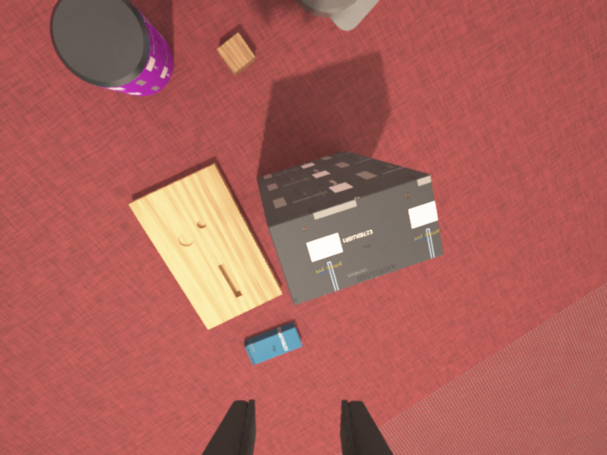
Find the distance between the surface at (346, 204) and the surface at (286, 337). 30.9 centimeters
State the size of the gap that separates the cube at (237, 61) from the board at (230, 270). 10.1 centimeters
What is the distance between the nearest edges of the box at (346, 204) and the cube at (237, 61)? 11.8 centimeters
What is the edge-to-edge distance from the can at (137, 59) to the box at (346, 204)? 14.2 centimeters
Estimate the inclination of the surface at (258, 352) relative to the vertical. 90 deg
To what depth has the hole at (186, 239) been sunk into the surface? 0.4 centimeters
